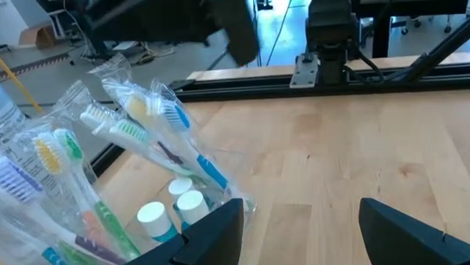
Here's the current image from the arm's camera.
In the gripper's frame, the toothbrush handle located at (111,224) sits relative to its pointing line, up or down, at 6.3 cm down.
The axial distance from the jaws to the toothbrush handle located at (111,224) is 8.3 cm.
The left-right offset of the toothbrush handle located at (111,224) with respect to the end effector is 13.3 cm left.
